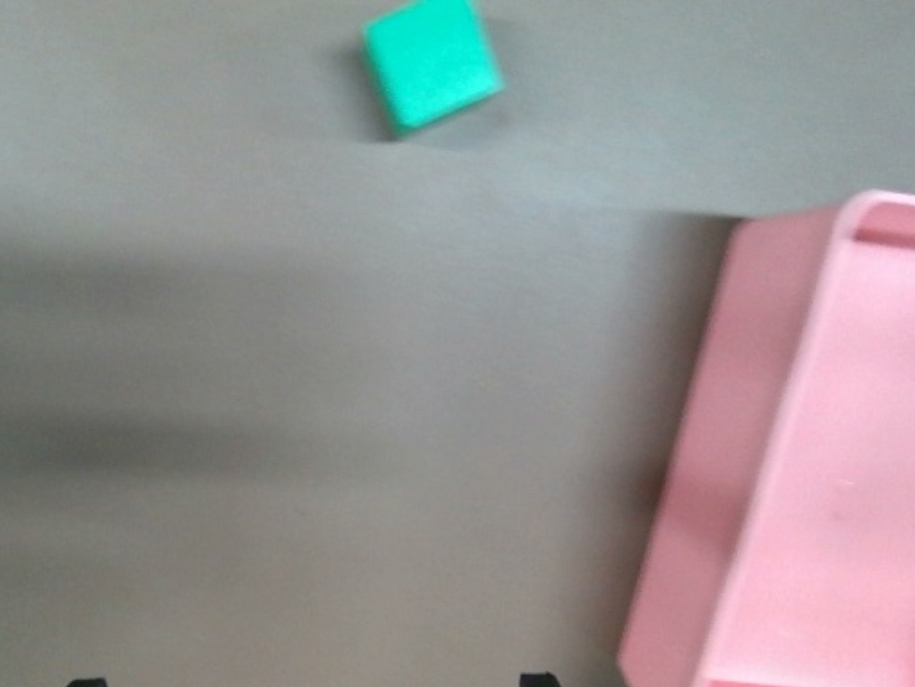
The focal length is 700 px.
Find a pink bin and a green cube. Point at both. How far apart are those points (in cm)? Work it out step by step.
Pink bin: pixel (777, 644), depth ≈ 47.9 cm
Green cube: pixel (431, 54), depth ≈ 31.8 cm
Offset across the image ≈ 41.2 cm
Depth offset = 47.9 − 31.8 = 16.1 cm
Total distance = √(offset across the image² + depth offset²) = √(41.2² + 16.1²) = 44.2 cm
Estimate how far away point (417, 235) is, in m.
0.389
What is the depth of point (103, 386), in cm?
40.6
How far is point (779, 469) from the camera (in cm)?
43.9
